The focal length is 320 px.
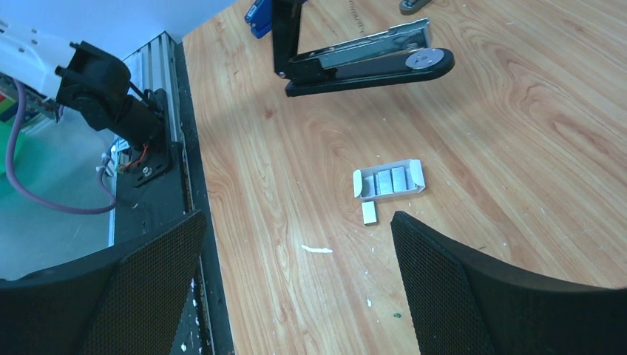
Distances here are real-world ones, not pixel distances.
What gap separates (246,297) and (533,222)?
26.6 centimetres

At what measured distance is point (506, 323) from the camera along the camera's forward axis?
6.3 centimetres

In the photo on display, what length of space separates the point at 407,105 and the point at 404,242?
25.5cm

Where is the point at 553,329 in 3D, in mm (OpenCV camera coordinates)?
(41, 26, 53)

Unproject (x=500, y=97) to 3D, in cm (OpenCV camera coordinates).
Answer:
(18.8, -7.8, 31.4)

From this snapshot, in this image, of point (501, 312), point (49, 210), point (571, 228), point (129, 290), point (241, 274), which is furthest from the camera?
point (49, 210)

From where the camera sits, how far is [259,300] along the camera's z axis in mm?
314

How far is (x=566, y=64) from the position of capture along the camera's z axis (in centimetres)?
30.2

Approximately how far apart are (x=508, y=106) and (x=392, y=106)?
11.3 cm

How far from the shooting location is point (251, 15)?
1.695ft

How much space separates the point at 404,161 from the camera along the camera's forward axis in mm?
307

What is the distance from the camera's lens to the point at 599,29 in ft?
1.002

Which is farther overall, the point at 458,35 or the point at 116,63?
the point at 116,63

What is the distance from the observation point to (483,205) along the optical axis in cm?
27.3

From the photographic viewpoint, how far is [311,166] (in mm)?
366

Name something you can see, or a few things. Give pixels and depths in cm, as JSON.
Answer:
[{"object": "box", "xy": [388, 180], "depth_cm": 31.2}]

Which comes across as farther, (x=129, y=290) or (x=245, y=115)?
(x=245, y=115)
